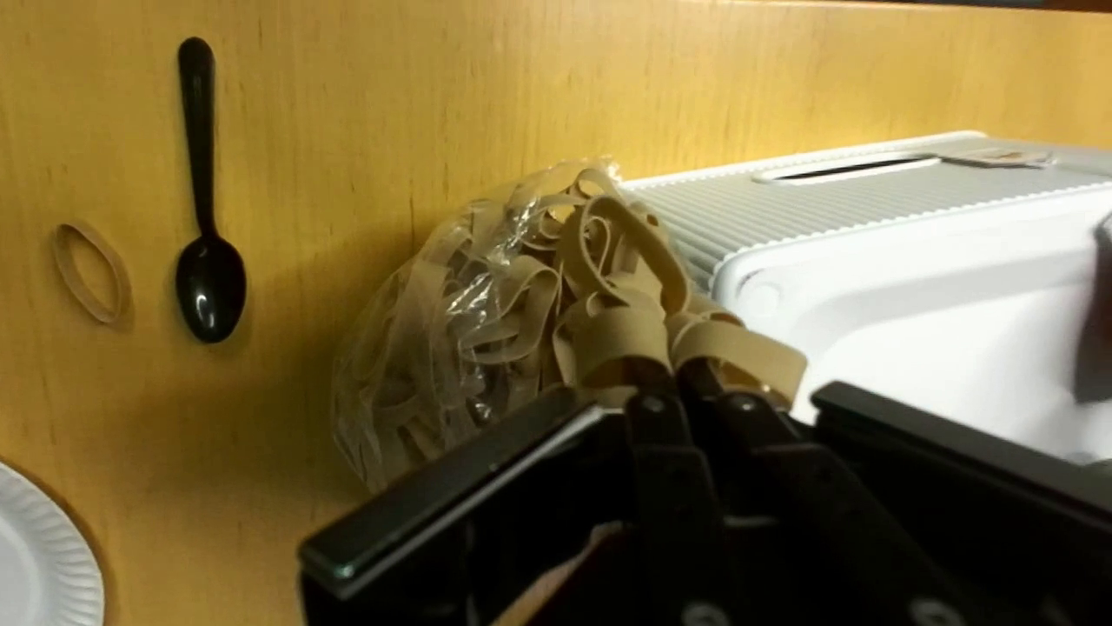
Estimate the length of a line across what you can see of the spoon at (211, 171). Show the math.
Real size ≈ 15.1 cm
Opposite edges: (211, 49), (211, 342)
Size in the image = 342 − 49 = 293 px
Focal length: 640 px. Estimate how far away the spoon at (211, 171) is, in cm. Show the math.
Distance from the camera = focal length × real size / size in the image = 640 × 15.1 / 293 = 33.0 cm
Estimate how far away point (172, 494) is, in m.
0.382
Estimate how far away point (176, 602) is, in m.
0.403
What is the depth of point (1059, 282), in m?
0.278
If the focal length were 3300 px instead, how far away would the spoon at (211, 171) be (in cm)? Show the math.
Distance from the camera = focal length × real size / size in the image = 3300 × 15.1 / 293 = 170.1 cm
